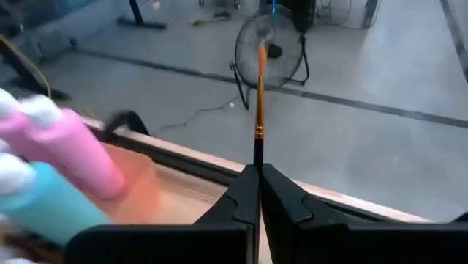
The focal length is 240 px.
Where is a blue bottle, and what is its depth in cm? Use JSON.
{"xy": [46, 205], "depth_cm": 20.8}
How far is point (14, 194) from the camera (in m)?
0.196
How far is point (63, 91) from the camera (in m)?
2.063
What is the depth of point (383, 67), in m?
1.966
